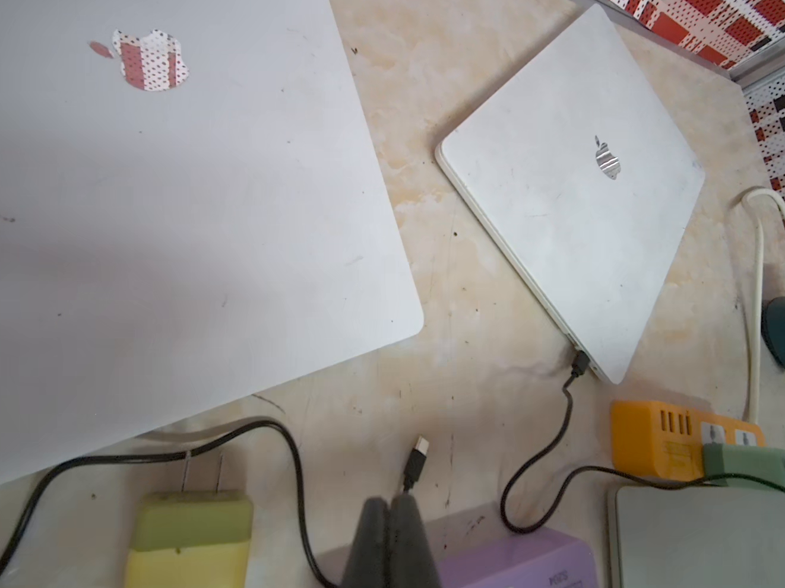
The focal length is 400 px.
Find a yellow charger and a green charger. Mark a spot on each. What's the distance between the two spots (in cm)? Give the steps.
Yellow charger: at (187, 561), depth: about 14.3 cm
Green charger: at (741, 463), depth: about 27.4 cm
Difference in the image plane: about 31.6 cm
Depth difference = 27.4 - 14.3 = 13.1 cm
Straight-line distance = sqrt(difference in the image plane^2 + depth difference^2) = sqrt(31.6^2 + 13.1^2) = 34.2 cm
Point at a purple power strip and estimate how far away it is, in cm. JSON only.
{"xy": [519, 587], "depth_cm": 19.9}
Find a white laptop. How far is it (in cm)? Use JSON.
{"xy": [575, 186], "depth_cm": 32.1}
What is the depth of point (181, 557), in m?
0.14
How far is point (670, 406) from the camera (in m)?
0.29
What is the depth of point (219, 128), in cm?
19.4
